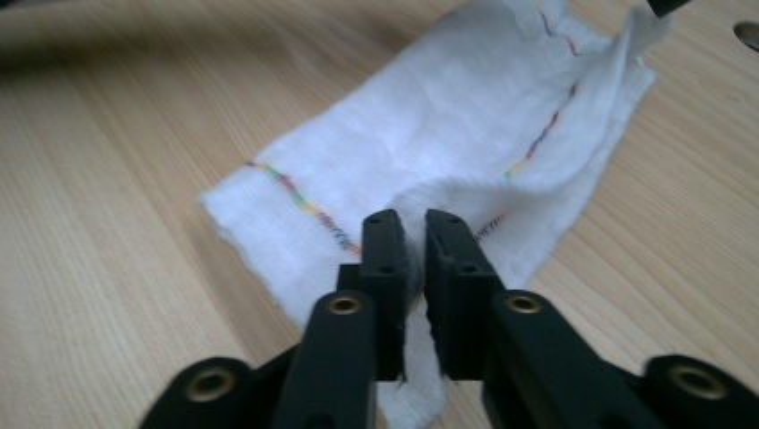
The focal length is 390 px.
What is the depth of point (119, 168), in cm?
18.4
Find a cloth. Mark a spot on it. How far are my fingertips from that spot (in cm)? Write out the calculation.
Where the fingertips would meet: at (409, 236), depth ≈ 11.2 cm
Cloth: at (475, 134), depth ≈ 20.3 cm
Ahead = object depth - fingertip depth = 20.3 - 11.2 = 9.1 cm
Right of the fingertips ≈ 4.2 cm
Down from the fingertips ≈ -4.8 cm
Straight-line distance = √(ahead² + right² + down²) = √(9.1² + 4.2² + (-4.8)²) = 11.1 cm
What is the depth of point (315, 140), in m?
0.18
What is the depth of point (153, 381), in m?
0.14
